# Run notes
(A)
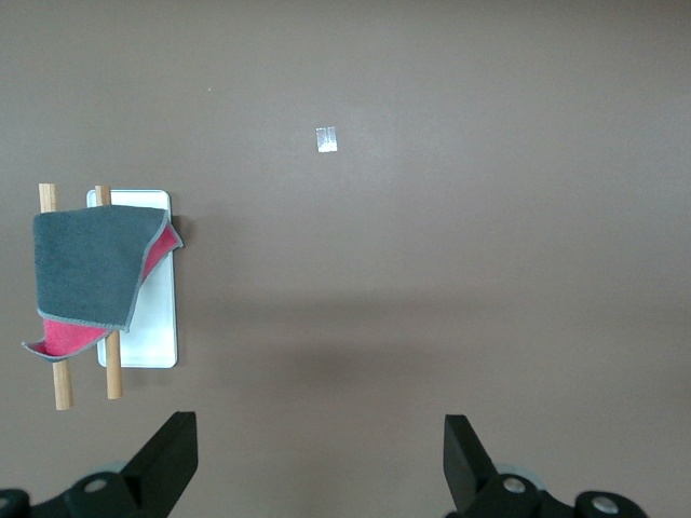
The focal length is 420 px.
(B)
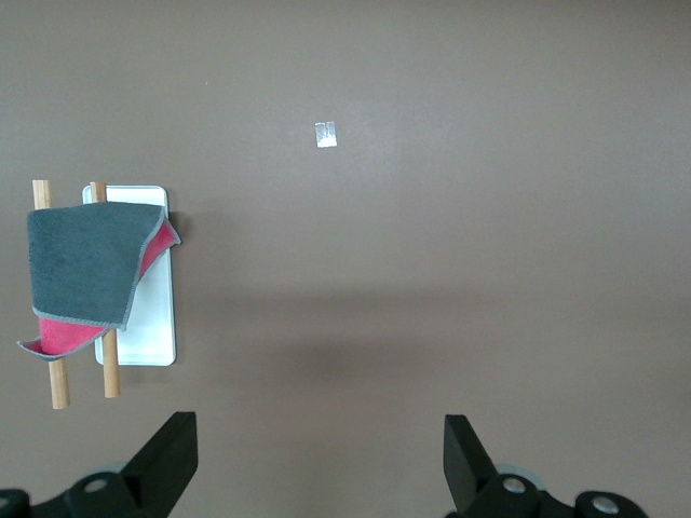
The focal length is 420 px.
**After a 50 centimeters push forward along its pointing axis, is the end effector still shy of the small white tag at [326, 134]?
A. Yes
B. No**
B

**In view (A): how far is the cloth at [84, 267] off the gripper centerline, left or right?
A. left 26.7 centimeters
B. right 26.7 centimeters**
A

